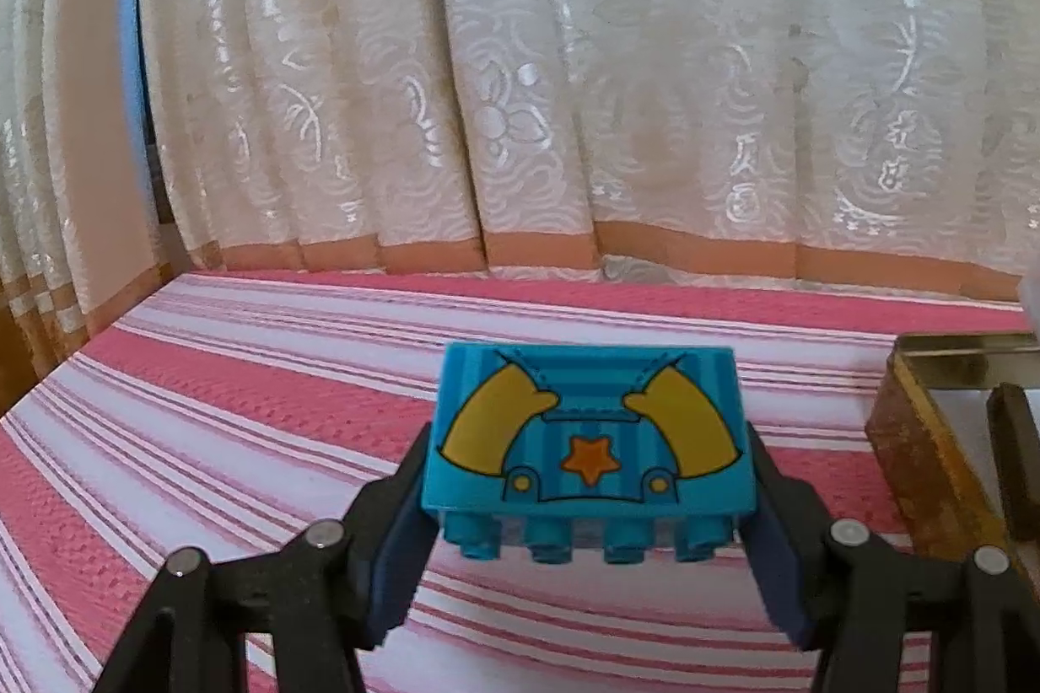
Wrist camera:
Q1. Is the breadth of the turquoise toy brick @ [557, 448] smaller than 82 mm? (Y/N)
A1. Y

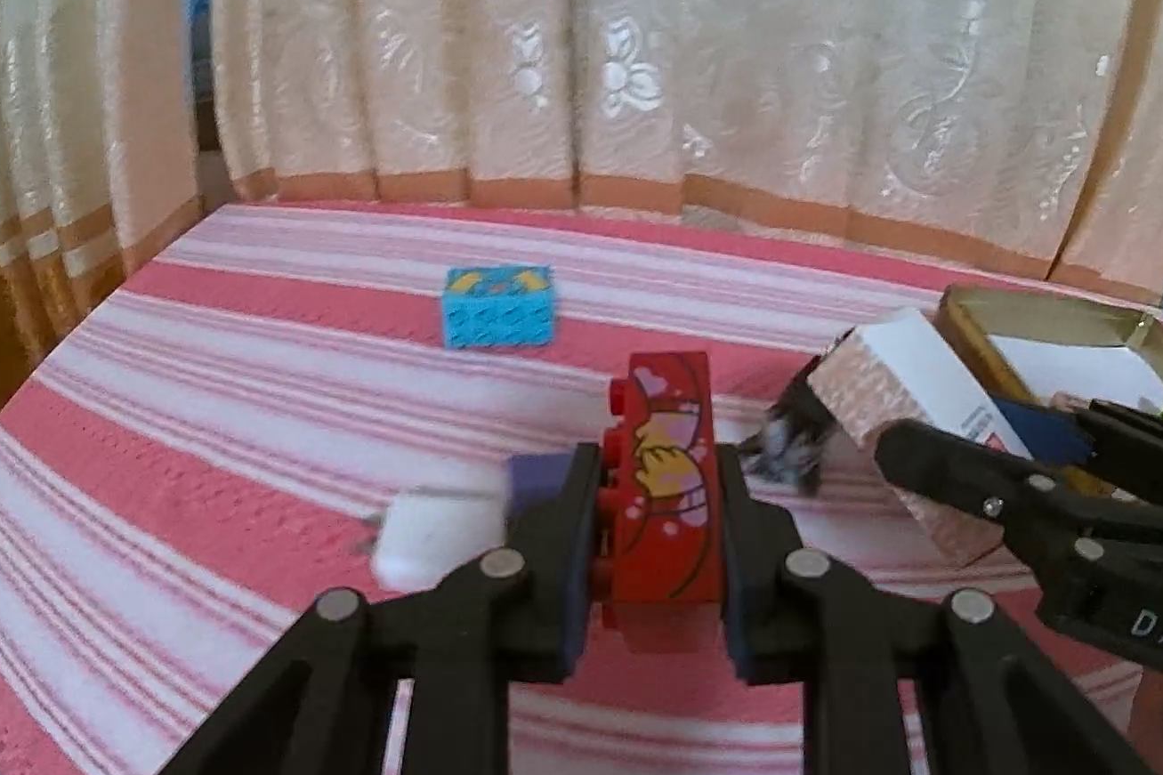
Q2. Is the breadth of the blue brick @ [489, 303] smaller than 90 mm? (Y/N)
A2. Y

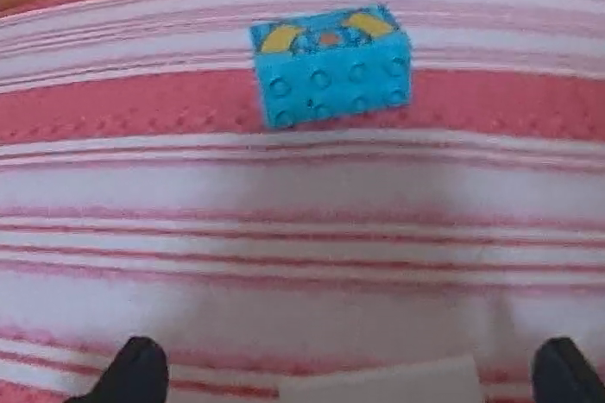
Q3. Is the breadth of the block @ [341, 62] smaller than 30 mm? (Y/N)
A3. N

